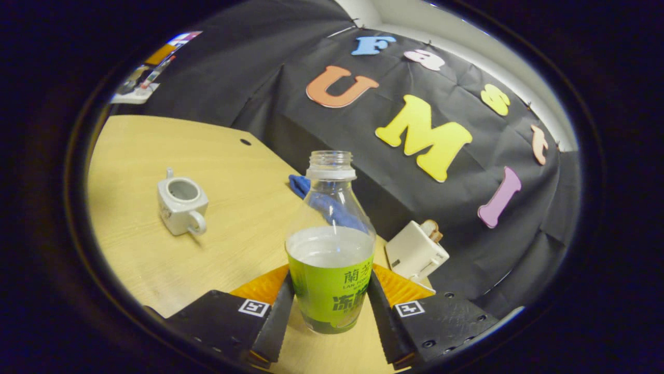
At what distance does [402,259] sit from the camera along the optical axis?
432mm

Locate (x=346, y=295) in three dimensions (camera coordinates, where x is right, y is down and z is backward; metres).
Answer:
(0.008, 0.083, -0.095)

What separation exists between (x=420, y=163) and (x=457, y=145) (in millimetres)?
217

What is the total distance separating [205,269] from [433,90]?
106.3 centimetres

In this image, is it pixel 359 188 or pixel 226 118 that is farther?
pixel 226 118

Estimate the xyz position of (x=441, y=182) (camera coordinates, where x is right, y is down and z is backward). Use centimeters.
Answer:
(44.3, -4.3, -58.4)

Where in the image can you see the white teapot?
(181, 205)

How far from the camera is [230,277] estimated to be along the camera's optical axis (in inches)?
5.92

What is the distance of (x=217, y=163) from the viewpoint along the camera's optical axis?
38.6 cm

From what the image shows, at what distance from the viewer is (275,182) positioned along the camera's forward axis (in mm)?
509

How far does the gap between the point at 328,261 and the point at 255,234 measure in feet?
0.695

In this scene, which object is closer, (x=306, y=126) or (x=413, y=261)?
(x=413, y=261)

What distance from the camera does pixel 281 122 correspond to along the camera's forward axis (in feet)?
2.566

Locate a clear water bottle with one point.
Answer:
(331, 259)

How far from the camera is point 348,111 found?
2.288 feet

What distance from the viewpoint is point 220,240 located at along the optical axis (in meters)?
0.194

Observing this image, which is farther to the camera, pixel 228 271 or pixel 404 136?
pixel 404 136

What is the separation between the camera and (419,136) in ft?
2.015

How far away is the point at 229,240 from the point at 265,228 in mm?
84
